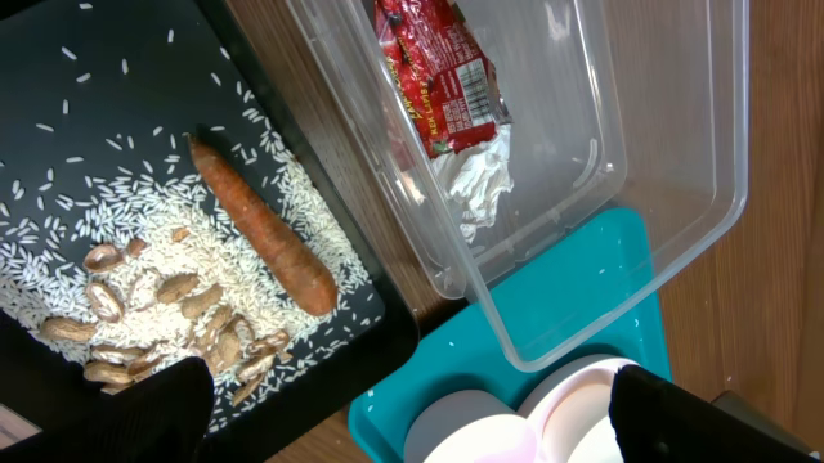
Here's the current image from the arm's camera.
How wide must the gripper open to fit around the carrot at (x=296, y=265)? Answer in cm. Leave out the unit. 2.0
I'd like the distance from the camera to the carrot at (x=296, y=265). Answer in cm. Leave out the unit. 24.4
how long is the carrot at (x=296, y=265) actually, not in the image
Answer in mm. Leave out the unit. 122
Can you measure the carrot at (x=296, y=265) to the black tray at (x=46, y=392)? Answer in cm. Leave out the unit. 15.0
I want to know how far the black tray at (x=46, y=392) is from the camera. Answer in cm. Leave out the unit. 22.7
